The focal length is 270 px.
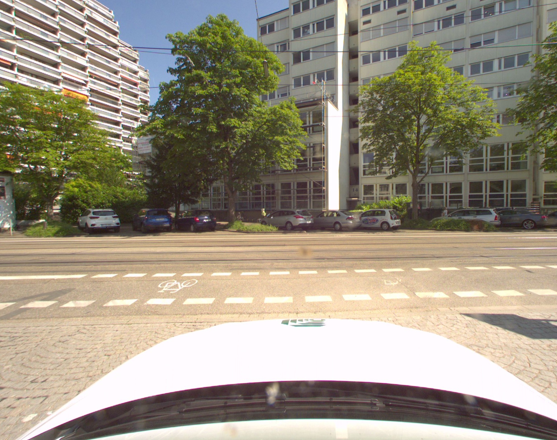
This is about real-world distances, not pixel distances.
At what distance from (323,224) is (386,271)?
12708 millimetres

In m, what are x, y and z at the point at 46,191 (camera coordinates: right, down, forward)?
(-16.55, -2.03, 20.83)

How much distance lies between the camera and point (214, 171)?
23567mm

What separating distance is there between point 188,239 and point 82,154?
11405 millimetres

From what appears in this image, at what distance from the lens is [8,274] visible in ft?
24.4

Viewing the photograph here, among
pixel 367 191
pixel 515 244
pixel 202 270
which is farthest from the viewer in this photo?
pixel 367 191

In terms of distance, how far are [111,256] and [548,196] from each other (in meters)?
41.6

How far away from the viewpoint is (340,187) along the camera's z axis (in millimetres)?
29361

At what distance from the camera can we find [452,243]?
426 inches

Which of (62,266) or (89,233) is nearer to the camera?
(62,266)

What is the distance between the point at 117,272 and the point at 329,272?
5346 millimetres

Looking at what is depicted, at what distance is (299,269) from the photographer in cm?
688

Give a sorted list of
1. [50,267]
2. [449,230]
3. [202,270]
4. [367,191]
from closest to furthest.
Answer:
[202,270] → [50,267] → [449,230] → [367,191]

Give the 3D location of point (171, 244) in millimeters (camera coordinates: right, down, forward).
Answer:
(-4582, 1059, 12191)

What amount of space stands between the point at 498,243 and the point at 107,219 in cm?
2156

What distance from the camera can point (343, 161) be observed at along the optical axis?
3017 cm

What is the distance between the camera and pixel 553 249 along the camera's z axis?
28.3 ft

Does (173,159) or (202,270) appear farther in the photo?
(173,159)

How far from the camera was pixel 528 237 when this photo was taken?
1227 centimetres

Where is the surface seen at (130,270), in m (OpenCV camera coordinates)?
(-3.83, 1.29, 7.42)

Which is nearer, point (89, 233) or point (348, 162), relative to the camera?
point (89, 233)

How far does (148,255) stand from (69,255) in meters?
2.95

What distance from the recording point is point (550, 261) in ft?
22.4
